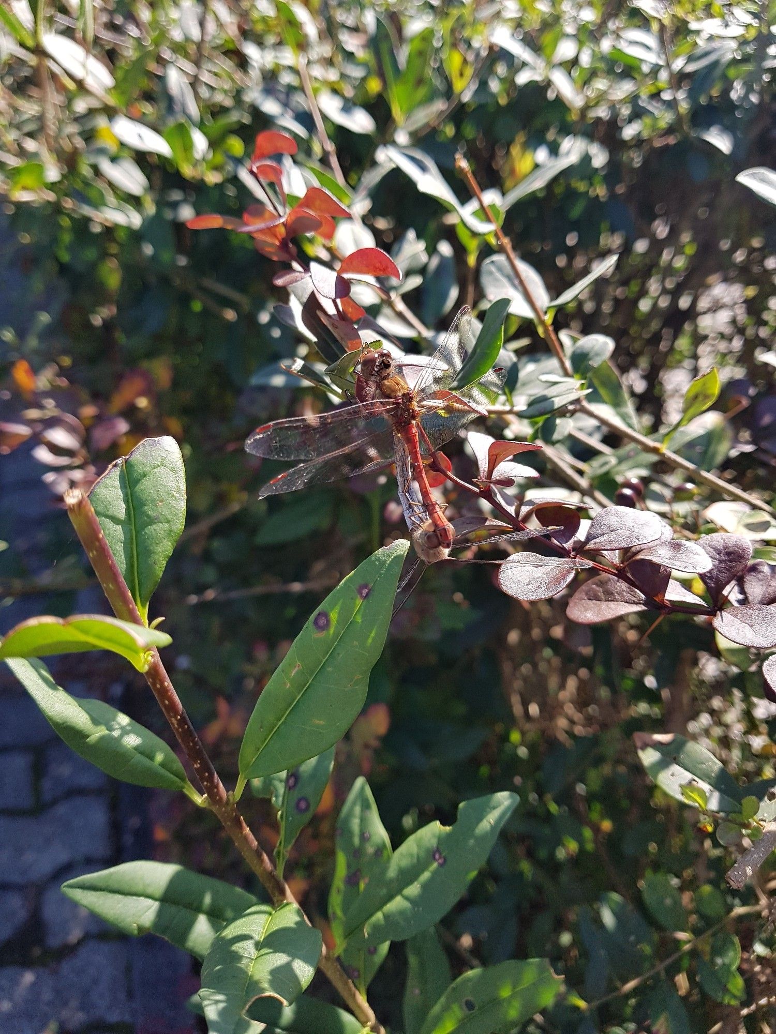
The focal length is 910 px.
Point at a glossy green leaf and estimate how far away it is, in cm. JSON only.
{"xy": [325, 670], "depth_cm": 15.4}
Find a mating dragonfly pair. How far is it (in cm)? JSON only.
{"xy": [388, 431], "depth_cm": 18.5}
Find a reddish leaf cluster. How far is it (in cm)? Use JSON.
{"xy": [281, 246], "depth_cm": 18.6}
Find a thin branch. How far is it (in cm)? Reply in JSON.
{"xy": [671, 958], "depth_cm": 20.6}
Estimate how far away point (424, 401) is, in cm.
17.9
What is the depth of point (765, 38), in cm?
23.5
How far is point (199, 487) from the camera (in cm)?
30.8
